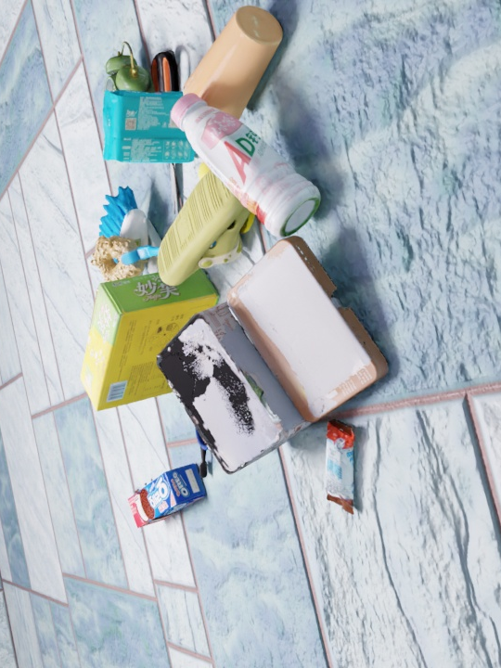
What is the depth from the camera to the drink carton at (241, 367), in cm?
108.7
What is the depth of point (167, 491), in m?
1.359
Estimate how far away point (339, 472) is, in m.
0.926
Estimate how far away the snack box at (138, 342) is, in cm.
122.1
